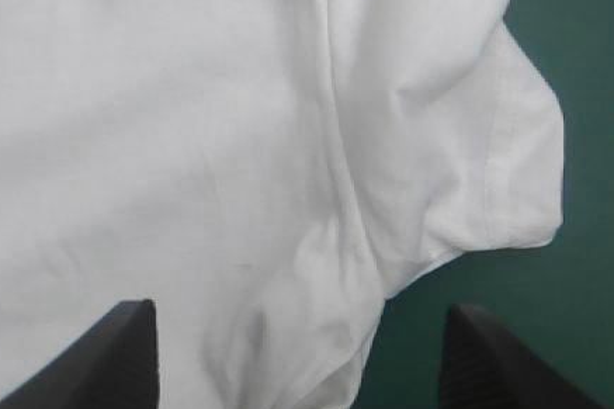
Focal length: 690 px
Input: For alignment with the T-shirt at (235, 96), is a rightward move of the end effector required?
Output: no
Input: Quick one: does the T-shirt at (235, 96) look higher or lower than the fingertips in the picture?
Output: higher
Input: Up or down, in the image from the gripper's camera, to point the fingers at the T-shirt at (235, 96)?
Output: up
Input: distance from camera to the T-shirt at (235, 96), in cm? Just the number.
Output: 23.2
